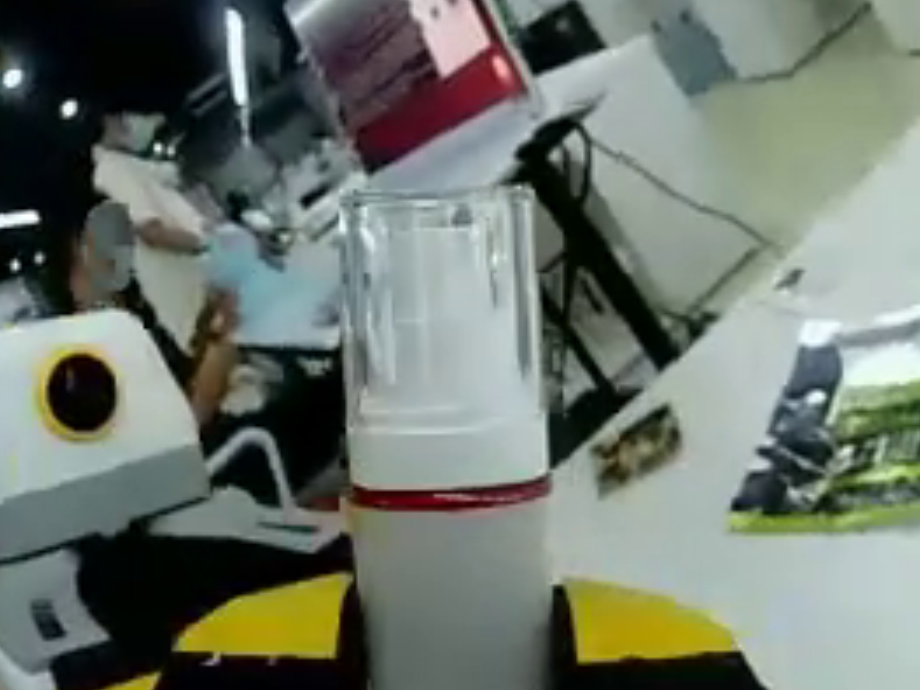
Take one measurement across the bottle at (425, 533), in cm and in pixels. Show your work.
Actual size ≈ 2.7 cm
Edges: (351, 535), (547, 530)
Size in pixels = sqrt((547 - 351)^2 + (535 - 530)^2) = 196 px
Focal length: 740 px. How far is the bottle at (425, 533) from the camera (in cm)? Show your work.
Depth = focal length * actual size / size in pixels = 740 * 2.7 / 196 = 10.2 cm
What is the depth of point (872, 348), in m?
0.371
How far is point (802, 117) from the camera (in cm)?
281.6
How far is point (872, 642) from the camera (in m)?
0.224
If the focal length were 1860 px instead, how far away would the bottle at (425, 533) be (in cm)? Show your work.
Depth = focal length * actual size / size in pixels = 1860 * 2.7 / 196 = 25.6 cm
